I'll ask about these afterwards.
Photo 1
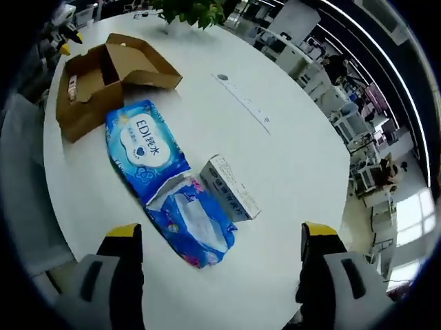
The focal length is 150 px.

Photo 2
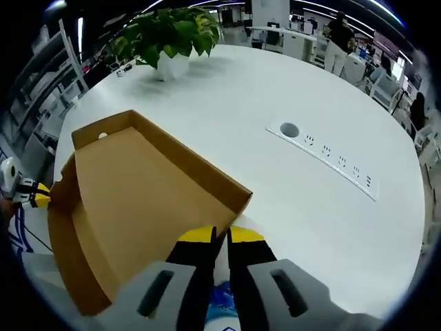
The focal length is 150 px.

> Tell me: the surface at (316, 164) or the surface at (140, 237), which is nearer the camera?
The surface at (140, 237).
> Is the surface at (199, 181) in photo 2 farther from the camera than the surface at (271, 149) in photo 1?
No.
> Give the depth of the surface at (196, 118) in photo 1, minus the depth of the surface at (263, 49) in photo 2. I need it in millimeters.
-2341 mm.
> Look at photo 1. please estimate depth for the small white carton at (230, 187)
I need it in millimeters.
219 mm.
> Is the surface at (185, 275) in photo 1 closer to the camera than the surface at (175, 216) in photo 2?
No.
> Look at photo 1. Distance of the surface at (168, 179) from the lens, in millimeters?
210 mm.
